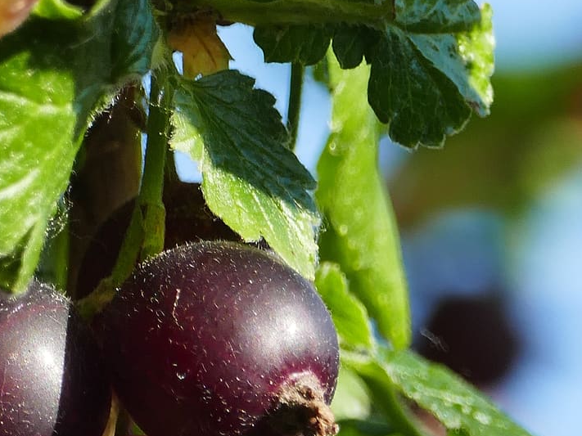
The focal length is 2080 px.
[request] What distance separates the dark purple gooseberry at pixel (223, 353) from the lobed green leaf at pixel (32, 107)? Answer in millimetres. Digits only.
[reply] 18
